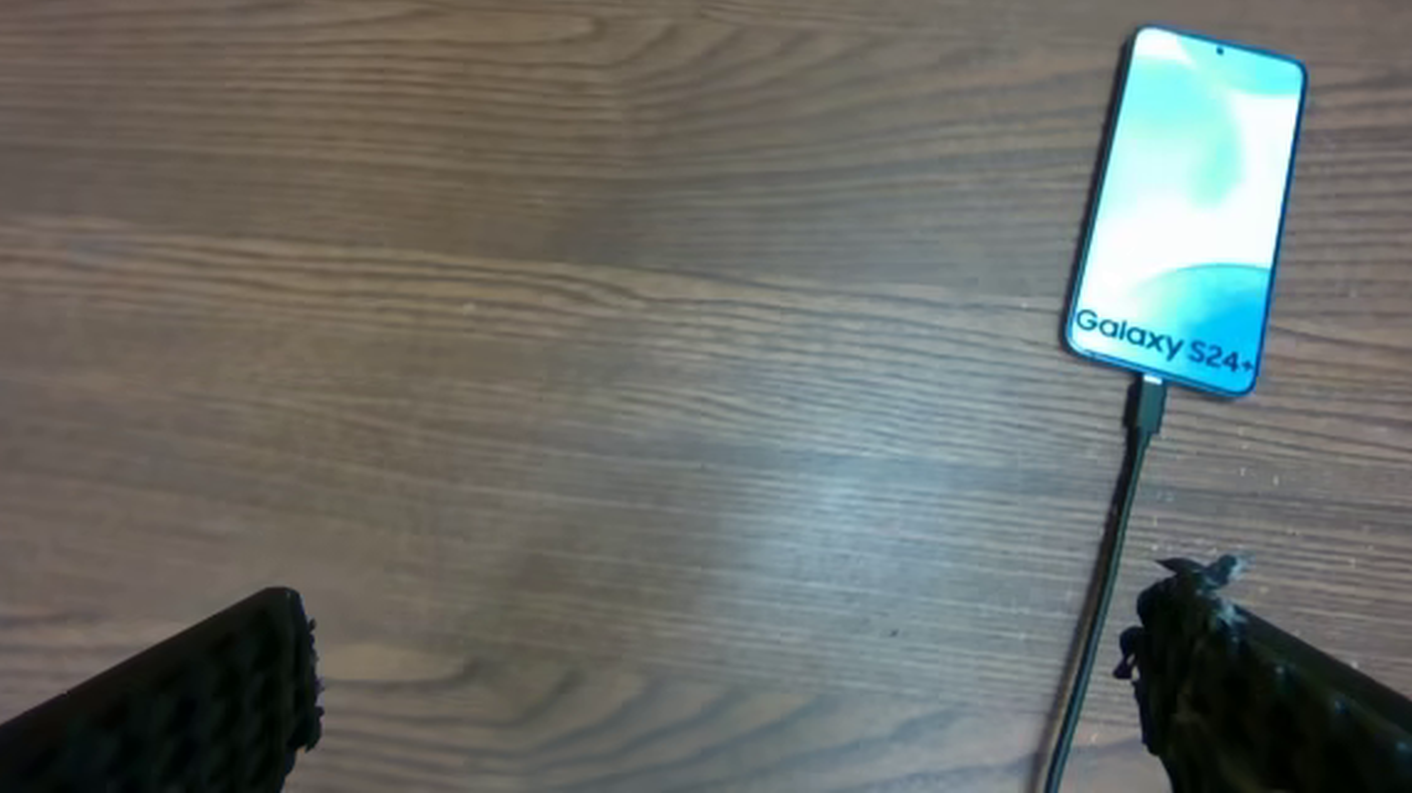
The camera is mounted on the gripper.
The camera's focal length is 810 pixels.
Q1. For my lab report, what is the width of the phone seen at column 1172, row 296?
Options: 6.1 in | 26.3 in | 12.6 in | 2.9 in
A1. 2.9 in

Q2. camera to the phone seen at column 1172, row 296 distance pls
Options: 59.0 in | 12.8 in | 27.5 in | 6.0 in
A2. 12.8 in

